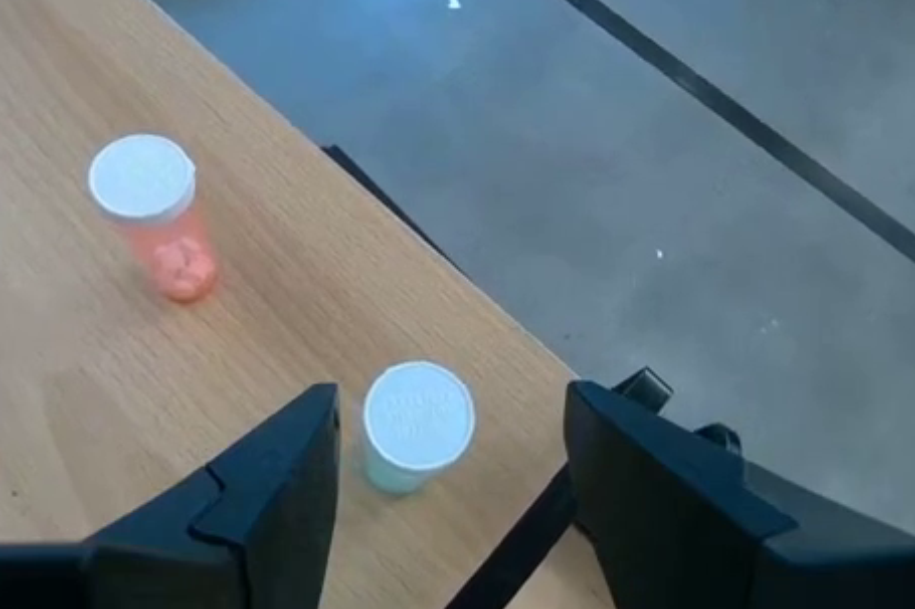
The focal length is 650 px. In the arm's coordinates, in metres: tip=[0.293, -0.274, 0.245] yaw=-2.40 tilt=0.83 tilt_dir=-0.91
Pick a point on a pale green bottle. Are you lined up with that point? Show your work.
Pale green bottle: at (415, 427)
Going straight down, the gripper lands at: (432, 465)
Gap right in the picture ≈ -0.004 m
Gap up in the picture ≈ 0.009 m
Picture right, in the arm's axes = (cos(yaw), sin(yaw)) = (cos(-2.40), sin(-2.40)) = (-0.737, -0.675)
Picture up, in the arm's axes = (-sin(yaw), cos(yaw)) = (0.675, -0.737)
Move = gap right × picture right + gap up × picture up = -0.004 × (-0.737, -0.675) + 0.009 × (0.675, -0.737) = (0.009, -0.004) m
New position = tip + move = (0.293, -0.274) + (0.009, -0.004) = (0.302, -0.278) m
Distance to move = √(0.009² + (-0.004)²) = 0.010 m
Lined up (within 0.02 m)? 0.010 < 0.02, so yes
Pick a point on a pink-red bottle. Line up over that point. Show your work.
Pink-red bottle: at (155, 216)
Going straight down, the gripper lands at: (432, 465)
Gap right in the picture ≈ -0.071 m
Gap up in the picture ≈ 0.063 m
Picture right, in the arm's axes = (cos(yaw), sin(yaw)) = (cos(-2.40), sin(-2.40)) = (-0.737, -0.675)
Picture up, in the arm's axes = (-sin(yaw), cos(yaw)) = (0.675, -0.737)
Move = gap right × picture right + gap up × picture up = -0.071 × (-0.737, -0.675) + 0.063 × (0.675, -0.737) = (0.095, 0.001) m
New position = tip + move = (0.293, -0.274) + (0.095, 0.001) = (0.388, -0.273) m
Distance to move = √(0.095² + 0.001²) = 0.095 m
Lined up before the move (within 0.02 m)? 0.095 ≥ 0.02, so no
